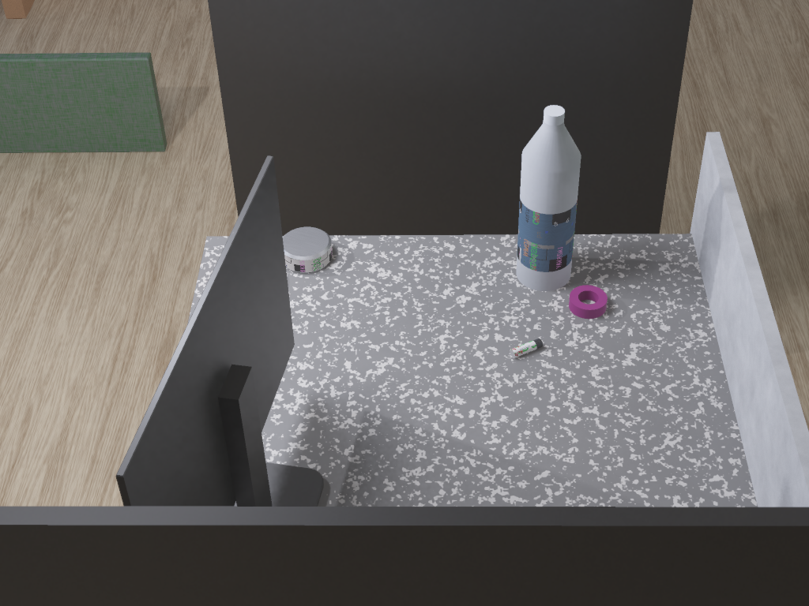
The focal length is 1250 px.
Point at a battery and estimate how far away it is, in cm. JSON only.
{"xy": [526, 348], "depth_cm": 188.0}
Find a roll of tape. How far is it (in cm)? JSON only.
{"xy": [588, 308], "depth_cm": 193.2}
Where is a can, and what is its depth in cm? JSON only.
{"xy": [306, 249], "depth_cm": 203.0}
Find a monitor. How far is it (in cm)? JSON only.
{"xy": [215, 383], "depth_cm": 143.6}
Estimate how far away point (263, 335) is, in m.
1.62
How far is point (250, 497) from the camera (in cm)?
156.1
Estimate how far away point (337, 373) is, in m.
1.87
